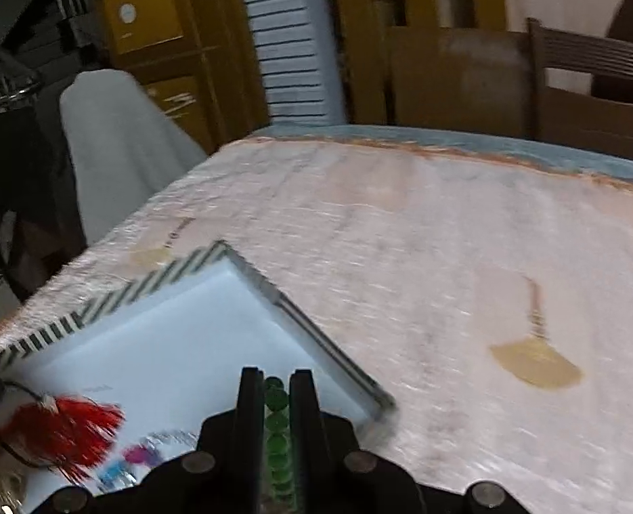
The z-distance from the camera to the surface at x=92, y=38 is 2.901m.
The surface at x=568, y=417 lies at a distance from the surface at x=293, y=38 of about 1.113m.
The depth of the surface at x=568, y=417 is 0.219m.
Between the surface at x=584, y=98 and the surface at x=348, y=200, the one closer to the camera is the surface at x=348, y=200.
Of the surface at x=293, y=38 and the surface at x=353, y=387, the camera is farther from the surface at x=293, y=38.
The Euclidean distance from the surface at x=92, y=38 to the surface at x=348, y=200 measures 3.653m.
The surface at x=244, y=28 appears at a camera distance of 1.057m.
